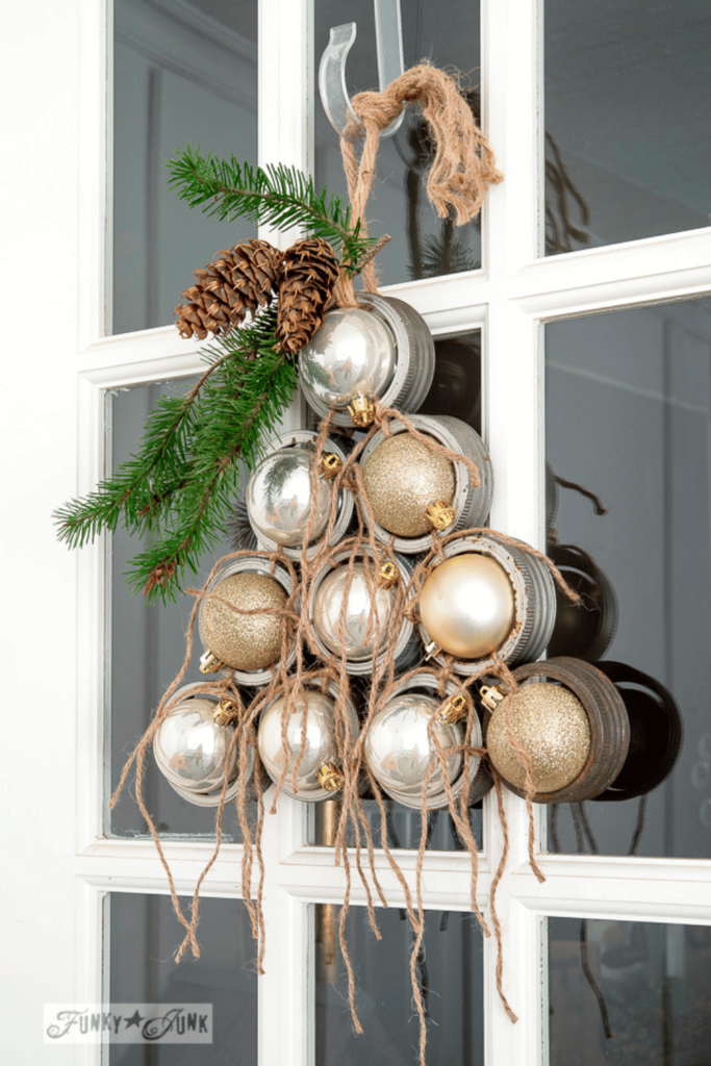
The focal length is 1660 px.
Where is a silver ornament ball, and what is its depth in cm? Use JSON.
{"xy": [411, 747], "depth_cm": 88.6}
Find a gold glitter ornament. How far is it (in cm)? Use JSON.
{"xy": [540, 737], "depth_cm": 86.4}
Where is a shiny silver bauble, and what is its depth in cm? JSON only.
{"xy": [196, 752], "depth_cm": 95.8}
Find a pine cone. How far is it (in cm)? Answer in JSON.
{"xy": [304, 292], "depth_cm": 92.5}
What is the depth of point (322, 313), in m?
0.935
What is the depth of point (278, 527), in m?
0.949
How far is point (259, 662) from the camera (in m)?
0.962
